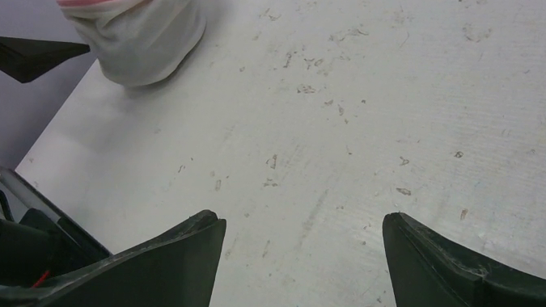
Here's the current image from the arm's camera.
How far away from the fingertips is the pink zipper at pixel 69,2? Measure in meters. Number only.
0.401

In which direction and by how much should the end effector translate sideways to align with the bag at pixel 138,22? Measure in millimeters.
left 186

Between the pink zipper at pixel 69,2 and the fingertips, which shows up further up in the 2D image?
the pink zipper at pixel 69,2

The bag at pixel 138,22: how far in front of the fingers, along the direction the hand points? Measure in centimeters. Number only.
30.0

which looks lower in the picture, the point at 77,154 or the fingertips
the fingertips

